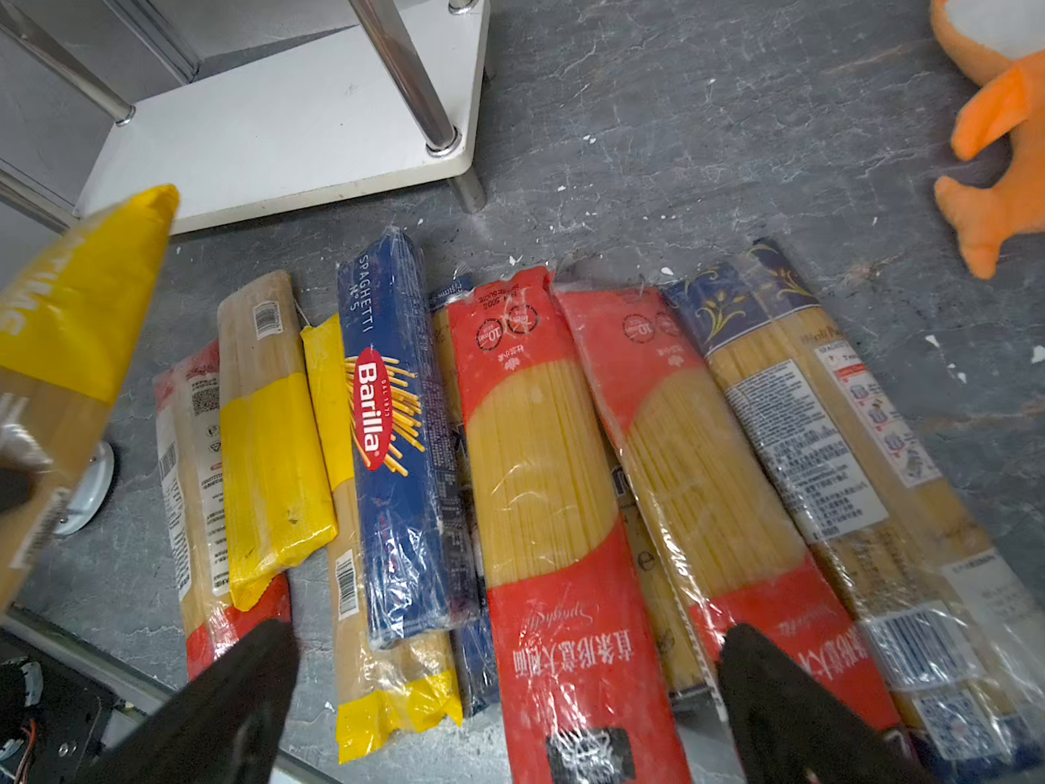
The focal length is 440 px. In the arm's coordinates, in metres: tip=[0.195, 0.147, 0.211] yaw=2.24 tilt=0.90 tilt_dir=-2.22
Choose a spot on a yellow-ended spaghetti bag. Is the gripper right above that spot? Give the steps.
Yellow-ended spaghetti bag: at (16, 402)
Where the gripper would land: (588, 608)
Error right in the picture ~ -0.259 m
Error up in the picture ~ 0.091 m
Picture right, in the arm's axes = (cos(yaw), sin(yaw)) = (cos(2.24), sin(2.24)) = (-0.620, 0.784)
Picture up, in the arm's axes = (-sin(yaw), cos(yaw)) = (-0.784, -0.620)
Move = error right * picture right + error up * picture up = -0.259 * (-0.620, 0.784) + 0.091 * (-0.784, -0.620) = (0.089, -0.259) m
Goal = tip + move = (0.195, 0.147) + (0.089, -0.259) = (0.284, -0.112) m
Length of the move = sqrt(0.089**2 + (-0.259)**2) = 0.274 m
Lined up (within 0.02 m)? 0.274 >= 0.02, so no
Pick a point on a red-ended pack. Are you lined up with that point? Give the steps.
Red-ended pack: at (589, 724)
Where the gripper would land: (588, 608)
Error right in the picture ~ -0.003 m
Error up in the picture ~ -0.044 m
Picture right, in the arm's axes = (cos(yaw), sin(yaw)) = (cos(2.24), sin(2.24)) = (-0.620, 0.784)
Picture up, in the arm's axes = (-sin(yaw), cos(yaw)) = (-0.784, -0.620)
Move = error right * picture right + error up * picture up = -0.003 * (-0.620, 0.784) + (-0.044) * (-0.784, -0.620) = (0.036, 0.025) m
Goal = tip + move = (0.195, 0.147) + (0.036, 0.025) = (0.231, 0.172) m
Length of the move = sqrt(0.036**2 + 0.025**2) = 0.044 m
Lined up (within 0.02 m)? 0.044 >= 0.02, so no
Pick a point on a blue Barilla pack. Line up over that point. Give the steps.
Blue Barilla pack: at (417, 550)
Where the gripper would land: (588, 608)
Error right in the picture ~ -0.093 m
Error up in the picture ~ 0.028 m
Picture right, in the arm's axes = (cos(yaw), sin(yaw)) = (cos(2.24), sin(2.24)) = (-0.620, 0.784)
Picture up, in the arm's axes = (-sin(yaw), cos(yaw)) = (-0.784, -0.620)
Move = error right * picture right + error up * picture up = -0.093 * (-0.620, 0.784) + 0.028 * (-0.784, -0.620) = (0.036, -0.090) m
Goal = tip + move = (0.195, 0.147) + (0.036, -0.090) = (0.231, 0.057) m
Length of the move = sqrt(0.036**2 + (-0.090)**2) = 0.097 m
Lined up before the move (within 0.02 m)? 0.097 >= 0.02, so no
